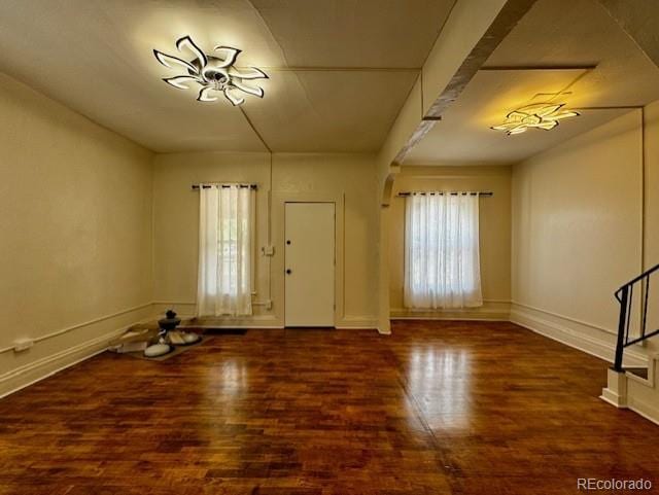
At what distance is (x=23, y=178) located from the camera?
2846mm

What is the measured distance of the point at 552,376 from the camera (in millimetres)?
3078

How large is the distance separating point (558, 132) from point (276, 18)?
3567mm

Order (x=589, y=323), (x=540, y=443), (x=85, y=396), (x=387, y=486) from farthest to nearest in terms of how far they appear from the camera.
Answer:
(x=589, y=323) > (x=85, y=396) > (x=540, y=443) > (x=387, y=486)

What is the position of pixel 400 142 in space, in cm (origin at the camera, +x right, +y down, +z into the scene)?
(74, -110, 338)

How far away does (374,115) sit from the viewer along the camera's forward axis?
11.4ft

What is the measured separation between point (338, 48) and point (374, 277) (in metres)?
3.29

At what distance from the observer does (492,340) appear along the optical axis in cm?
430

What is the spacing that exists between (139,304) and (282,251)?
215 cm

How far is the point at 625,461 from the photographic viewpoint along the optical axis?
1.83 meters

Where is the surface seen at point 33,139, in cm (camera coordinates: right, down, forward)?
(-268, -98, 293)

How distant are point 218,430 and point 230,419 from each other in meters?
0.15

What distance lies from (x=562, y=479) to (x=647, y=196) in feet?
9.66

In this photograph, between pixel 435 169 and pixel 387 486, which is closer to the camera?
pixel 387 486

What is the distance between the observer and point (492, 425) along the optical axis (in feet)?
7.22

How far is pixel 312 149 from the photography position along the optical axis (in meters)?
4.77

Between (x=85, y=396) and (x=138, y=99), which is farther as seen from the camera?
(x=138, y=99)

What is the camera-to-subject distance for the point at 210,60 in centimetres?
239

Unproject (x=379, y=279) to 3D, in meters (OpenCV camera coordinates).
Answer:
(0.72, 0.46, 4.70)

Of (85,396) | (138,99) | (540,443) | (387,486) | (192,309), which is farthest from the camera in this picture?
(192,309)

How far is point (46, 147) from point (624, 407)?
5.42 m

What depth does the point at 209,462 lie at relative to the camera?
180 cm
